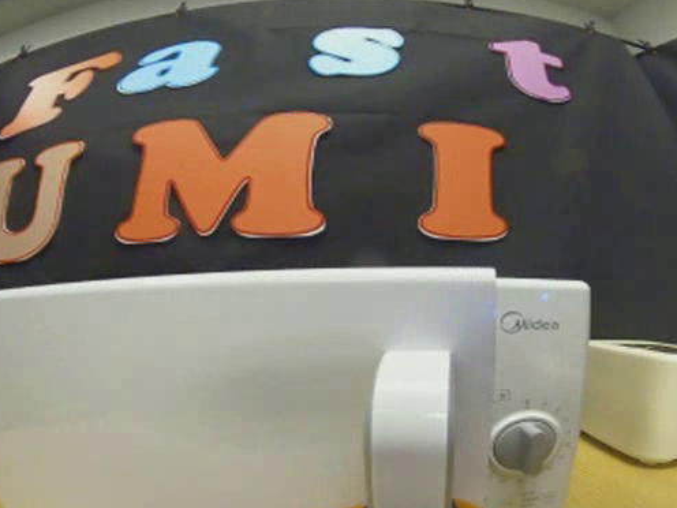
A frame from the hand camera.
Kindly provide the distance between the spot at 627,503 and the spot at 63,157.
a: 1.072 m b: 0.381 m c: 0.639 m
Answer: a: 1.072 m
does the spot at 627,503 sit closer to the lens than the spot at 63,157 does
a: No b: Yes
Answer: b: Yes
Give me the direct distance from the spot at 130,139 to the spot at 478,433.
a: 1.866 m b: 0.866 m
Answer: b: 0.866 m
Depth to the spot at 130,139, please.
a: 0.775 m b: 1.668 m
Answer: a: 0.775 m
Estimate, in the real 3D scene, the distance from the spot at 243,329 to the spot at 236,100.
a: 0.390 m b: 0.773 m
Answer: b: 0.773 m
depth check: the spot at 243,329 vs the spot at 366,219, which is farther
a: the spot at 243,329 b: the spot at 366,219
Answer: b: the spot at 366,219
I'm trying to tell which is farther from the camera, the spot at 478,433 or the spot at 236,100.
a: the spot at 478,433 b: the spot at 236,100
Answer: b: the spot at 236,100
